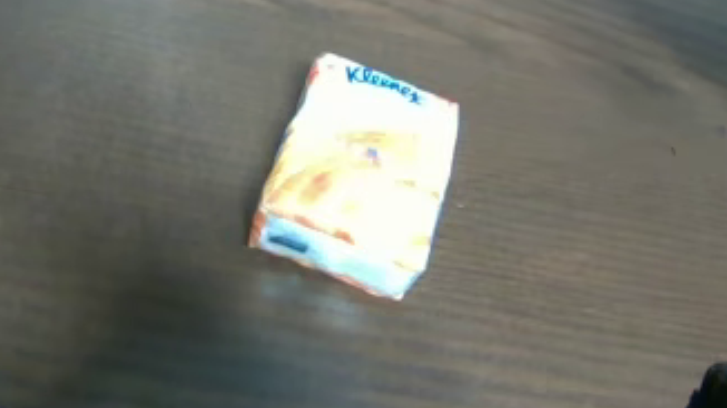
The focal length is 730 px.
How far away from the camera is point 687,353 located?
264mm

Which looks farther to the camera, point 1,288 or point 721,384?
point 1,288

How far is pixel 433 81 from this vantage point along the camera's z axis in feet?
0.96

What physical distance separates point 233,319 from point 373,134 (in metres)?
0.07

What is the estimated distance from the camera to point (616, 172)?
30.0cm

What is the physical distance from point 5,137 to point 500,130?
180 mm

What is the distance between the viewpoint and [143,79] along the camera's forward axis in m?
0.24

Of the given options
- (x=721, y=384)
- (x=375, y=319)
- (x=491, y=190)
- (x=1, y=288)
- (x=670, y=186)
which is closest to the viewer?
(x=721, y=384)

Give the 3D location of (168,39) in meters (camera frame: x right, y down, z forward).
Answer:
(-0.071, -0.060, 0.258)

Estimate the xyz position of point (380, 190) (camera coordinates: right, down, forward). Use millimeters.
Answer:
(5, -4, 218)

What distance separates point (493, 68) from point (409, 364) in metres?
0.14

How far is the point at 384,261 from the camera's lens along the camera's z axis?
212mm

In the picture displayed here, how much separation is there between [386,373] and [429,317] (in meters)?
0.03

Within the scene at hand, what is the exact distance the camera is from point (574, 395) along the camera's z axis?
240mm

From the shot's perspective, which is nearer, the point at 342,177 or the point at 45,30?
the point at 342,177

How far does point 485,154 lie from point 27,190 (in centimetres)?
16.3

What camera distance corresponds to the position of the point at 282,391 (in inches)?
8.19

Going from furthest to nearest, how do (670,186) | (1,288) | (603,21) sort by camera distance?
1. (603,21)
2. (670,186)
3. (1,288)

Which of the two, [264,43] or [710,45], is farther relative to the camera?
[710,45]

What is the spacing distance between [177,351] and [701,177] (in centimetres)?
23.2

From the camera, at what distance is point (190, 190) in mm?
230

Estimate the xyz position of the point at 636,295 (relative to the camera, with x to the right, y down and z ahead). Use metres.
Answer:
(0.099, 0.033, 0.270)

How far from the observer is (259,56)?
0.27 m
